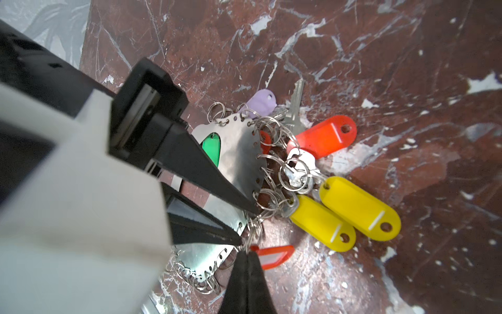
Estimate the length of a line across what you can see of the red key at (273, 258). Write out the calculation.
Physical size ~ 1.6 cm
Endpoints: (273, 247), (273, 268)
Size in the image = 268 - 247 = 21 px
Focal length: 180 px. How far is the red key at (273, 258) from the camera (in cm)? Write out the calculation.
Depth = focal length * physical size / size in the image = 180 * 1.6 / 21 = 13.7 cm
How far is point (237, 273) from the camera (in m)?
0.07
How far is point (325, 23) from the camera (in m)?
0.14
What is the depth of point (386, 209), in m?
0.11
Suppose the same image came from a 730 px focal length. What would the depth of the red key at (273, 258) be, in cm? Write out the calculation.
Depth = focal length * physical size / size in the image = 730 * 1.6 / 21 = 55.6 cm
